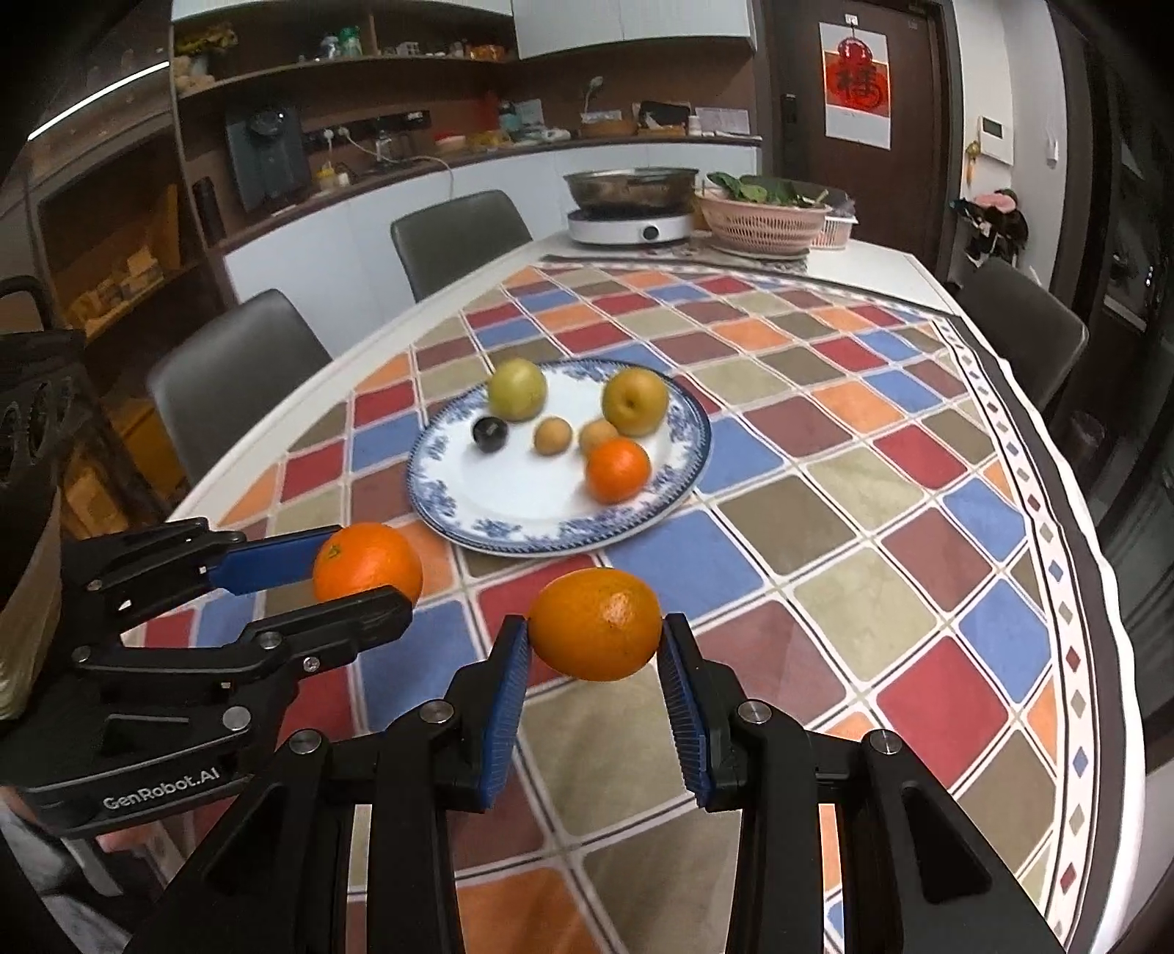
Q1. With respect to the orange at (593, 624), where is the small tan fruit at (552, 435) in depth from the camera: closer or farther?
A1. farther

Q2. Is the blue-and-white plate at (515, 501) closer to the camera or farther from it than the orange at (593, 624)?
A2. farther

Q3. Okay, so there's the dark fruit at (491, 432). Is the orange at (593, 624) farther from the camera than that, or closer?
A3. closer

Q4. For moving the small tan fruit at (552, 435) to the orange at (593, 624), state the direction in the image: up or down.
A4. down

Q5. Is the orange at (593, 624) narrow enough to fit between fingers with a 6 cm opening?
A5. yes

